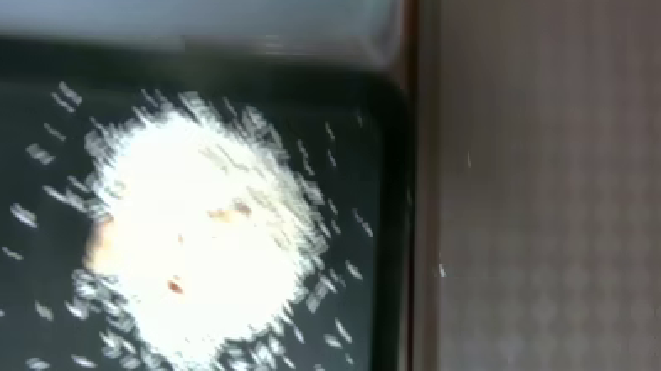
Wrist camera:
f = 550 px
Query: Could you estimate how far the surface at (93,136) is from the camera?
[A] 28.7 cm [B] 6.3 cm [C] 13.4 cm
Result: A
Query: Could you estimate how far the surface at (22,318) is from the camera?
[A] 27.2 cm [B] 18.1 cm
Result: A
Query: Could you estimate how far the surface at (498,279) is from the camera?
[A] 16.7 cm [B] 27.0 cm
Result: B
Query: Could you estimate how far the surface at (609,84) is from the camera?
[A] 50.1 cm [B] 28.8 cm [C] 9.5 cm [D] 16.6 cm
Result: B
